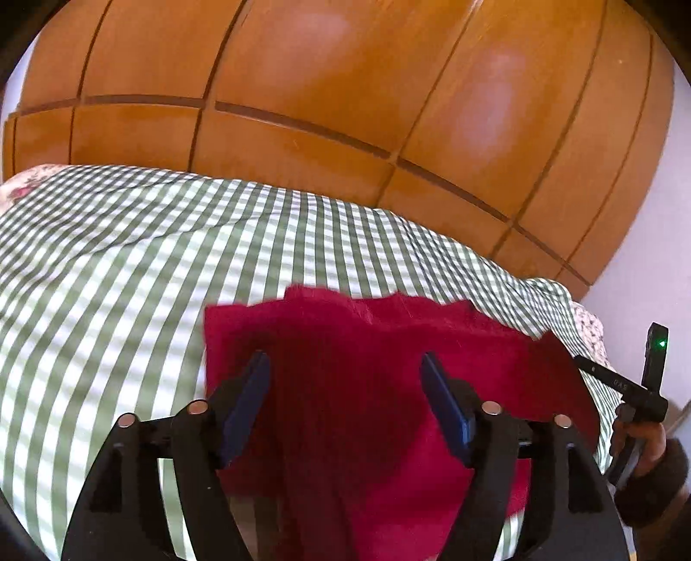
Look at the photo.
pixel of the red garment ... (346, 389)
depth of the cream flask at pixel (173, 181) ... not in frame
